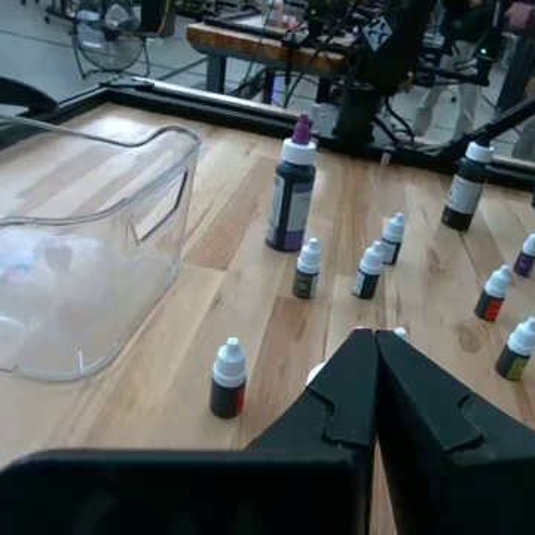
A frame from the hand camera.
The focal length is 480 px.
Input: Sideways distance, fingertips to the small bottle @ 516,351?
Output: Right: 0.113 m.
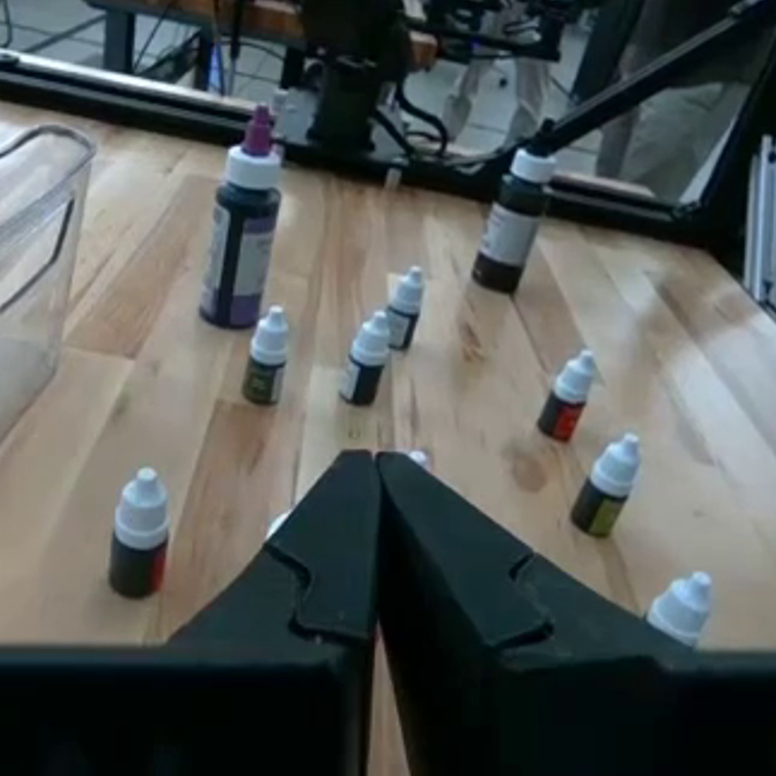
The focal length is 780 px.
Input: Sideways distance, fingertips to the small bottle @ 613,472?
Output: Right: 0.116 m.
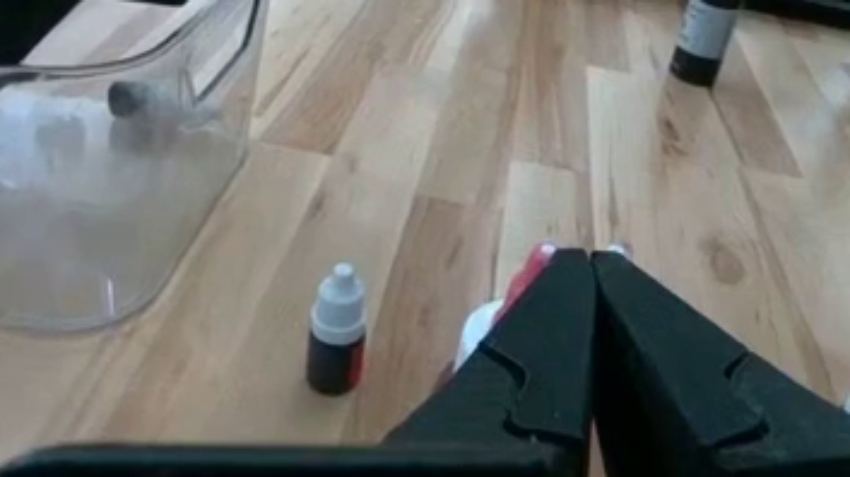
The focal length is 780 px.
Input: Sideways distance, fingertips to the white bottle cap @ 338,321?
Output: Left: 0.073 m.
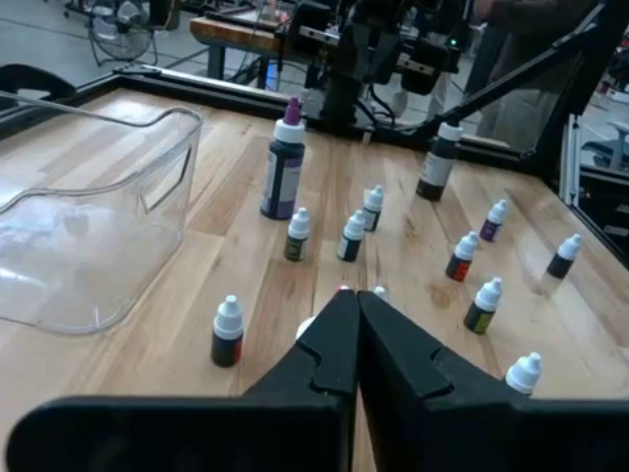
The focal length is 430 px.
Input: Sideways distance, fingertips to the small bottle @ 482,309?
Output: Right: 0.113 m.
